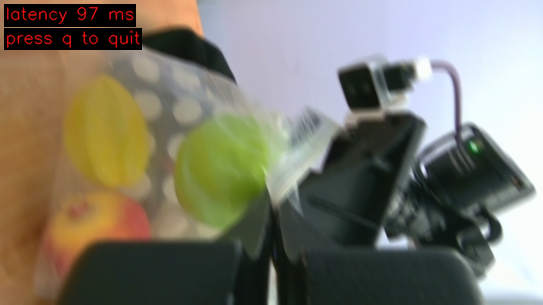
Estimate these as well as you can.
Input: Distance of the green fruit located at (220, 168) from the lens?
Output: 0.149 m.
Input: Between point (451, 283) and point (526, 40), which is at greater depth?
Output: Point (526, 40).
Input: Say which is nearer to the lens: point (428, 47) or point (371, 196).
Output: Point (371, 196).
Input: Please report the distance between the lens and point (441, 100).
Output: 0.671 m.
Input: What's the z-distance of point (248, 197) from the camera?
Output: 0.145 m.
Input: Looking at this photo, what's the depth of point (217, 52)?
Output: 0.393 m.
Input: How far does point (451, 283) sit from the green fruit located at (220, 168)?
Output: 0.128 m.
